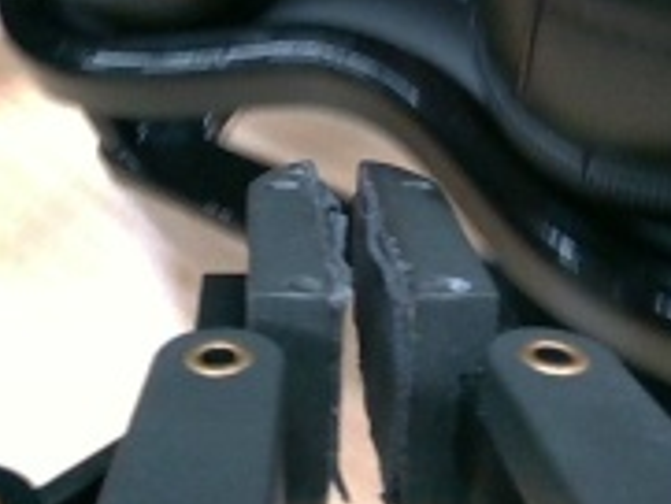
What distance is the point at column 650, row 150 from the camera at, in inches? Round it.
The depth is 5 in.
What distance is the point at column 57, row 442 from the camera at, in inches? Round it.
The depth is 11 in.
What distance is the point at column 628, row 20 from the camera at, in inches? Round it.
The depth is 5 in.
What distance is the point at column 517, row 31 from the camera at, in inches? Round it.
The depth is 5 in.
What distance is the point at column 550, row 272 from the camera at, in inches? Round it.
The depth is 7 in.
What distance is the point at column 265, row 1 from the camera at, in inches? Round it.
The depth is 8 in.
